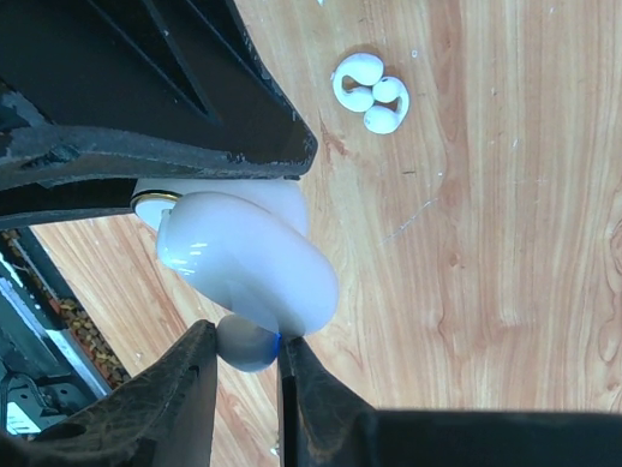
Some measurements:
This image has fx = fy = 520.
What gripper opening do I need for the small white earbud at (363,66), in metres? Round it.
0.02 metres

